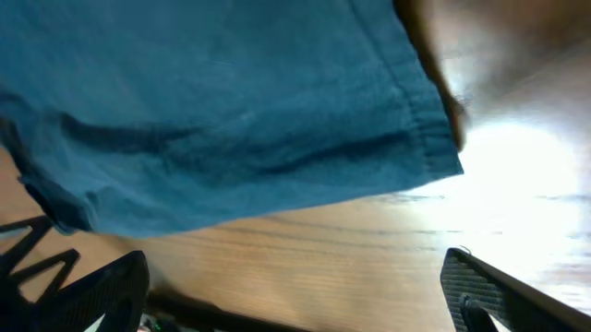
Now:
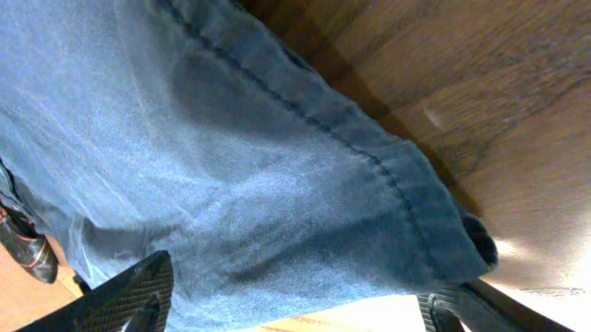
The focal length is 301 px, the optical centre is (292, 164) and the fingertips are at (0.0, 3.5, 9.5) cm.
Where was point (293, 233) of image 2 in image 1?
[323, 140]
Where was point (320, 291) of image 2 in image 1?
[343, 181]
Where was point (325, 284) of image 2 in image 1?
[349, 175]
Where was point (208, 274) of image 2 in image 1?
[234, 168]
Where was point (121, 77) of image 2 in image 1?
out of view
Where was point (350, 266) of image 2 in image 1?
[371, 164]
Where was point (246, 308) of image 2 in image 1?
[268, 195]
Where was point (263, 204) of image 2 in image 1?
[298, 117]
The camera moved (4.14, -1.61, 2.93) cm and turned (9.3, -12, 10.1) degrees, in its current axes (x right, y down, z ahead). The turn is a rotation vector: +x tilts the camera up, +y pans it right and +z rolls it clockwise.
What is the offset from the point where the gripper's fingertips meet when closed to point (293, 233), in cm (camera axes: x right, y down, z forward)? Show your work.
In image 1: (323, 140)
Lens distortion: small
Without the rotation = (323, 140) rotated by (-9.3, 12, -10.1) degrees = (388, 178)
Disparity in x = 388 - 293 = 95 px
Pixels from centre = 388 - 292 = 96 px
Depth = (focal length * move right - pixels from centre * move ahead) / disparity = (301 * 4.14 - 96 * 2.93) / 95 = (1246.14 - 281.28) / 95 = 964.86 / 95 = 10.2 cm
Right of the camera = (x - centre x) * depth / focal length = (293 - 292) * 10.2 / 301 = 0.0 cm
Down from the camera = (y - centre y) * depth / focal length = (233 - 164) * 10.2 / 301 = 2.3 cm
From the fingertips = (right, down, depth) - fingertips = (0.0, 2.3, 10.2) - (0.0, 3.5, 9.5) = (0.0, -1.2, 0.7) cm
If I closed now, would that point be between the fingertips? maybe
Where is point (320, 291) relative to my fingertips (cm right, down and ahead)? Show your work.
In image 1: (343, 181)
Lens distortion: small
Without the rotation = (343, 181) rotated by (-9.3, 12, -10.1) degrees = (420, 217)
Disparity in x = 420 - 320 = 100 px
Pixels from centre = 420 - 292 = 128 px
Depth = (focal length * move right - pixels from centre * move ahead) / disparity = (301 * 4.14 - 128 * 2.93) / 100 = (1246.14 - 375.04) / 100 = 871.1 / 100 = 8.7 cm
Right of the camera = (x - centre x) * depth / focal length = (320 - 292) * 8.7 / 301 = 0.8 cm
Down from the camera = (y - centre y) * depth / focal length = (291 - 164) * 8.7 / 301 = 3.7 cm
From the fingertips = (right, down, depth) - fingertips = (0.8, 3.7, 8.7) - (0.0, 3.5, 9.5) = (0.8, 0.2, -0.8) cm
If I closed now, would that point be between the fingertips? yes
